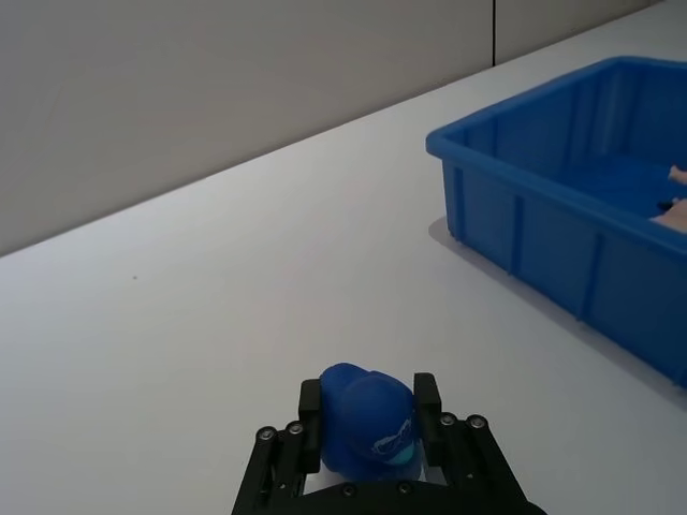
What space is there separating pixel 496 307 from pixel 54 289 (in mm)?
309

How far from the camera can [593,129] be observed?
12.06 inches

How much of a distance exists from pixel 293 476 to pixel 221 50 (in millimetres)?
388

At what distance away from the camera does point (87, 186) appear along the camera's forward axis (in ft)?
1.291

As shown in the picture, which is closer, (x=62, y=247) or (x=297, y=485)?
(x=297, y=485)

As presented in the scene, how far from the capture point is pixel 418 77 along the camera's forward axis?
0.518m

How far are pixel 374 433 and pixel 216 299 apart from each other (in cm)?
15.9

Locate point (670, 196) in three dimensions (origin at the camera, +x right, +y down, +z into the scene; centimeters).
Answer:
(20.6, -3.4, 26.5)

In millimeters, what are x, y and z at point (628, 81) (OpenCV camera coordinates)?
(195, -117, 289)

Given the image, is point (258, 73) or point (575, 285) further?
point (258, 73)

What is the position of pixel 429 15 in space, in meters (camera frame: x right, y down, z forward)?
(0.098, -0.273, 0.487)

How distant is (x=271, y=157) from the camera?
43.6cm

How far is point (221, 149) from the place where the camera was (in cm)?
44.0

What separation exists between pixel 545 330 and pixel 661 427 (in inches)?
2.33

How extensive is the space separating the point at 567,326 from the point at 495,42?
0.467 m

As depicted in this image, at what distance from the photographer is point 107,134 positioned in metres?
0.383

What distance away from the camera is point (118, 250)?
1.115 feet

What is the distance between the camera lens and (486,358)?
0.671 feet

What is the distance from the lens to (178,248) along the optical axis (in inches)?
12.98

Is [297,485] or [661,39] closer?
[297,485]

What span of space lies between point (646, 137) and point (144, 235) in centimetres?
39.0

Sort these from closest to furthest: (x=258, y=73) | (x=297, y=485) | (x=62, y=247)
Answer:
(x=297, y=485) → (x=62, y=247) → (x=258, y=73)

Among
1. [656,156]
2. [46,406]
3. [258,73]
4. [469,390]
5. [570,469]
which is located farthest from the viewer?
[258,73]
